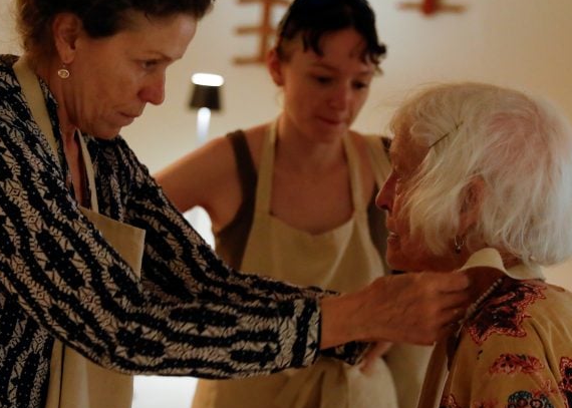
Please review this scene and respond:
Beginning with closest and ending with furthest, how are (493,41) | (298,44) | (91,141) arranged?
(91,141) → (298,44) → (493,41)

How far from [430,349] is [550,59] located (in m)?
3.74

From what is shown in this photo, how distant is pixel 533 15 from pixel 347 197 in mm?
3943

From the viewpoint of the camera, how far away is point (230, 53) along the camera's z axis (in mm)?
7975

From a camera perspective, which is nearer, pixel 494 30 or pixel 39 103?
pixel 39 103

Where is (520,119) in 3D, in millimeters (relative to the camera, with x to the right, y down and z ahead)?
(306, -110, 1590)

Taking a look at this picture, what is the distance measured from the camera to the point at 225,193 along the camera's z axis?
8.23ft

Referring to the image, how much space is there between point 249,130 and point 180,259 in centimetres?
72

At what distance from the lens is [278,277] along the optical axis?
2.43m

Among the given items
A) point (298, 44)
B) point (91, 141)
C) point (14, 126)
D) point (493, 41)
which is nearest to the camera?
point (14, 126)

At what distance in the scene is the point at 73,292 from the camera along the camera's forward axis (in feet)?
4.67

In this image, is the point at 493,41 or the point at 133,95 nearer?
the point at 133,95

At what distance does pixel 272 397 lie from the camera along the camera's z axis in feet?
7.65

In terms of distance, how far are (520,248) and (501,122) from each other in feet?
0.55

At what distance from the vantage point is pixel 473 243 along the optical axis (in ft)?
5.32

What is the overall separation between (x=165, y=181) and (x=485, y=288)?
1.06 meters

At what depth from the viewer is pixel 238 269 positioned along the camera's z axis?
8.20 feet

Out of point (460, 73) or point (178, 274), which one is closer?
point (178, 274)

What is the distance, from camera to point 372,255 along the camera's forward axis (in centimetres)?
251

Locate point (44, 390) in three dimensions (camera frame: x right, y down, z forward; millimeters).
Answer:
(-323, 250, 1578)

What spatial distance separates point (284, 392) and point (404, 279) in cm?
82

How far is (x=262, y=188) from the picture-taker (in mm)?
2489

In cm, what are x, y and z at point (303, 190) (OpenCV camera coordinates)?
(4, -3, 253)
